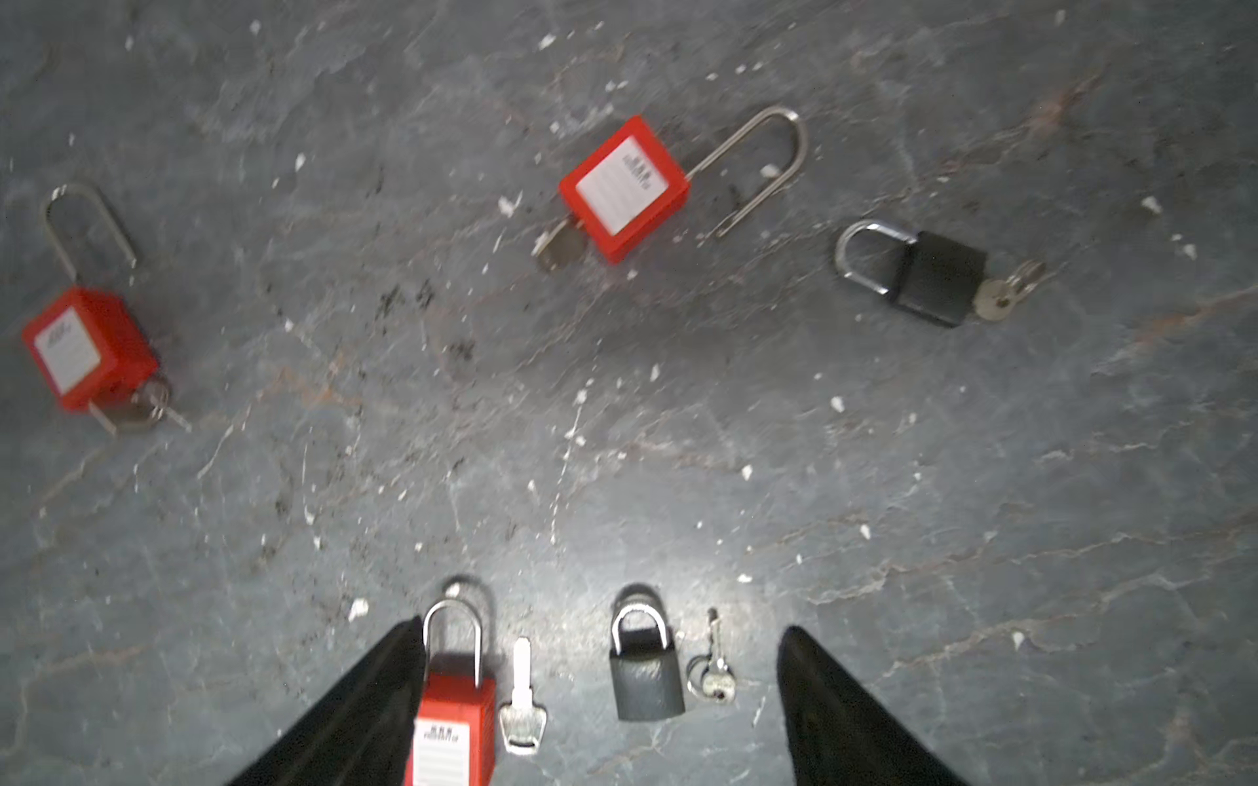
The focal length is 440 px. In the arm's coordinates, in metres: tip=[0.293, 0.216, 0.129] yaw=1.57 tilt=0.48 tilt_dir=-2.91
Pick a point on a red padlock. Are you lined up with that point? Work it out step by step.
Red padlock: pixel (452, 746)
Spot straight below the gripper: (626, 503)
Error right in the picture ≈ -0.078 m
Error up in the picture ≈ -0.103 m
Picture right, in the arm's axes = (cos(yaw), sin(yaw)) = (cos(1.57), sin(1.57)) = (0.001, 1.000)
Picture up, in the arm's axes = (-sin(yaw), cos(yaw)) = (-1.000, 0.001)
Move = error right × picture right + error up × picture up = -0.078 × (0.001, 1.000) + (-0.103) × (-1.000, 0.001) = (0.103, -0.078) m
Target = tip + move = (0.293, 0.216) + (0.103, -0.078) = (0.396, 0.138) m
Distance to move = √(0.103² + (-0.078)²) = 0.129 m
Lined up (within 0.02 m)? 0.129 ≥ 0.02, so no
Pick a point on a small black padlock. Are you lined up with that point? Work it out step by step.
Small black padlock: pixel (644, 656)
Spot straight below the gripper: (626, 503)
Error right in the picture ≈ 0.009 m
Error up in the picture ≈ -0.064 m
Picture right, in the arm's axes = (cos(yaw), sin(yaw)) = (cos(1.57), sin(1.57)) = (0.001, 1.000)
Picture up, in the arm's axes = (-sin(yaw), cos(yaw)) = (-1.000, 0.001)
Move = error right × picture right + error up × picture up = 0.009 × (0.001, 1.000) + (-0.064) × (-1.000, 0.001) = (0.064, 0.009) m
Target = tip + move = (0.293, 0.216) + (0.064, 0.009) = (0.357, 0.225) m
Distance to move = √(0.064² + 0.009²) = 0.065 m
Lined up (within 0.02 m)? 0.065 ≥ 0.02, so no
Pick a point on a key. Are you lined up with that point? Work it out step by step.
Key: pixel (1002, 293)
Spot straight below the gripper: (626, 503)
Error right in the picture ≈ 0.165 m
Error up in the picture ≈ 0.091 m
Picture right, in the arm's axes = (cos(yaw), sin(yaw)) = (cos(1.57), sin(1.57)) = (0.001, 1.000)
Picture up, in the arm's axes = (-sin(yaw), cos(yaw)) = (-1.000, 0.001)
Move = error right × picture right + error up × picture up = 0.165 × (0.001, 1.000) + 0.091 × (-1.000, 0.001) = (-0.091, 0.165) m
Target = tip + move = (0.293, 0.216) + (-0.091, 0.165) = (0.202, 0.381) m
Distance to move = √((-0.091)² + 0.165²) = 0.188 m
Lined up (within 0.02 m)? 0.188 ≥ 0.02, so no
